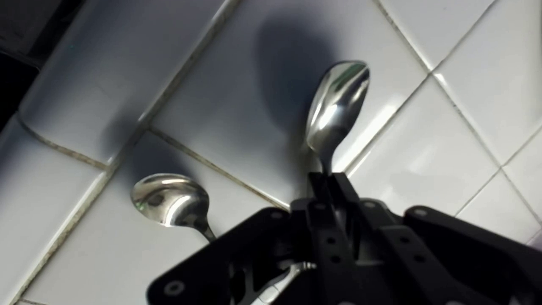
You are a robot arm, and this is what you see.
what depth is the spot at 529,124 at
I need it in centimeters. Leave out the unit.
22.2
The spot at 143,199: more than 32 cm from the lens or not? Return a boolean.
False
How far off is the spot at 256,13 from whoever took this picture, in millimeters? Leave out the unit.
133
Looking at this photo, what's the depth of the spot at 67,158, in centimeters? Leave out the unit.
13.3
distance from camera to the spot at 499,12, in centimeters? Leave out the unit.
17.4
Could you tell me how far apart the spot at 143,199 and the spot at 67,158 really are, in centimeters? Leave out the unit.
3.6
